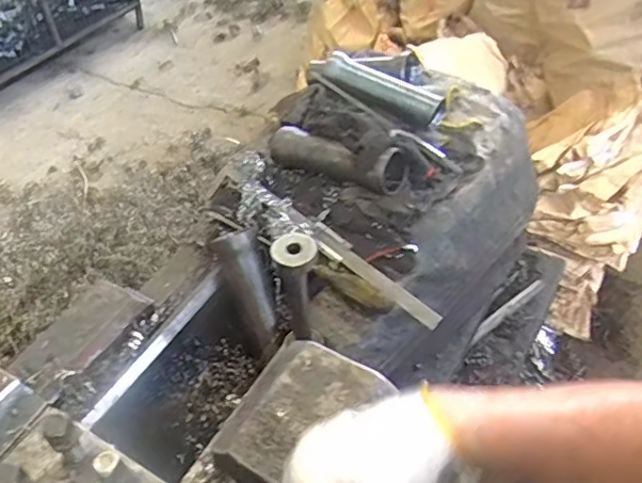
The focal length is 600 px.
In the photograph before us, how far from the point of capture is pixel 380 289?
72.0 cm

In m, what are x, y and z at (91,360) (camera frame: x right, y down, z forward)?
(-0.269, 0.140, 0.690)

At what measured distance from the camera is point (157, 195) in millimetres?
1815

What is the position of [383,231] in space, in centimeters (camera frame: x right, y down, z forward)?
(7.8, -1.2, 77.6)

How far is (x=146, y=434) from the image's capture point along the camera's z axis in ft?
2.474

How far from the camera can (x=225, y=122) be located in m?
2.375

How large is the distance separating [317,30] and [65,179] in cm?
105.3

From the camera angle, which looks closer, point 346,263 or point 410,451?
point 410,451

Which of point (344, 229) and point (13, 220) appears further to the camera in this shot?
point (13, 220)

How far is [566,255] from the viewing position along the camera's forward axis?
1331mm

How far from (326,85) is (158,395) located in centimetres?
50.0

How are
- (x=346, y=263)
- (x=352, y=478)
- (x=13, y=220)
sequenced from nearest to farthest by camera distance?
(x=352, y=478)
(x=346, y=263)
(x=13, y=220)

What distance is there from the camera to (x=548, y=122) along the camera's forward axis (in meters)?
1.711

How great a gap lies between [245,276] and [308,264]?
0.701 feet

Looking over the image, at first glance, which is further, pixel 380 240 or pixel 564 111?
pixel 564 111

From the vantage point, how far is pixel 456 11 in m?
1.907

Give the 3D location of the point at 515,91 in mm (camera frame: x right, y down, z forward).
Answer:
(565, -439, 1815)

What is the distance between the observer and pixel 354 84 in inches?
34.99

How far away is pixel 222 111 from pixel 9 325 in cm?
118.8

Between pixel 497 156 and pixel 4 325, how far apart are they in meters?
1.412

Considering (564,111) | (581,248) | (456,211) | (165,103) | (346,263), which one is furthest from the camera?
(165,103)

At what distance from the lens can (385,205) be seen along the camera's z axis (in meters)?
0.779

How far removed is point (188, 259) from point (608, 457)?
0.578 metres
